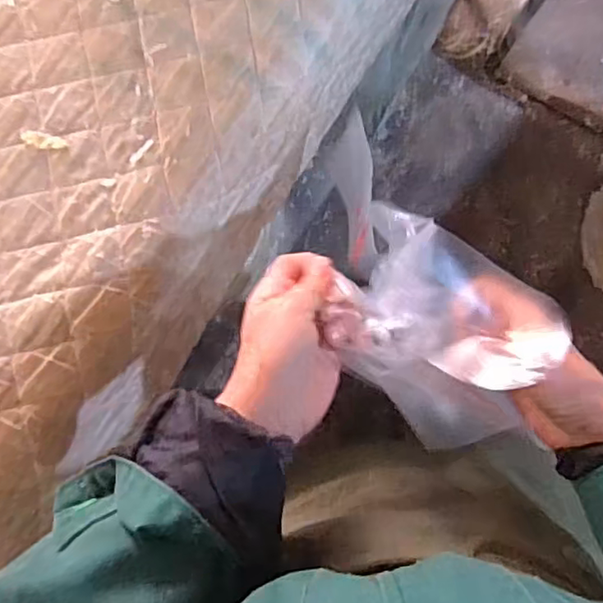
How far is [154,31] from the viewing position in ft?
1.727

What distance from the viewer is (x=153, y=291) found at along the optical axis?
53.7 centimetres

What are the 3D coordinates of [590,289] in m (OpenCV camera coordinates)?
(0.682, -0.029, 1.330)

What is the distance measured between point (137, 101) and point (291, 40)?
141 mm

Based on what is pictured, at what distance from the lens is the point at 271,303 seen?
363 millimetres

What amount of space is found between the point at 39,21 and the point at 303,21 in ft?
0.741

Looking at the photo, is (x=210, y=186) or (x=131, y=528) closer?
(x=131, y=528)

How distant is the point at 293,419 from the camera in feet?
1.160

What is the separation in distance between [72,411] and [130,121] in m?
0.248

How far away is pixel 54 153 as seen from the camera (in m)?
0.528

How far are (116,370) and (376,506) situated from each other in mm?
263

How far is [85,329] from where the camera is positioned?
52.1cm

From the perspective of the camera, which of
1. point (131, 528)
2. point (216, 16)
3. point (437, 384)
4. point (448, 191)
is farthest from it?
point (448, 191)

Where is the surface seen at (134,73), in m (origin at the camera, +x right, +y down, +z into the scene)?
(-0.140, -0.196, 0.529)

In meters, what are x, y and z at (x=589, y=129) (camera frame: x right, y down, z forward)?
(0.693, -0.416, 1.342)

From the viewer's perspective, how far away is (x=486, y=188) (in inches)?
53.77

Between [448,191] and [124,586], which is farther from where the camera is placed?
[448,191]

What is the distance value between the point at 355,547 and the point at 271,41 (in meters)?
0.405

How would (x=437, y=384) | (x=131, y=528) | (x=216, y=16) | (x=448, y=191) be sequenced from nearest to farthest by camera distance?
(x=131, y=528)
(x=437, y=384)
(x=216, y=16)
(x=448, y=191)

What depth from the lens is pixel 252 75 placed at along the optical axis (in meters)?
0.515

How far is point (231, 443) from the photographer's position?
32.1cm

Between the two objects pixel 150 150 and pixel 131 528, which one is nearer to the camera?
pixel 131 528

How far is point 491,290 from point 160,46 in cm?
35.3
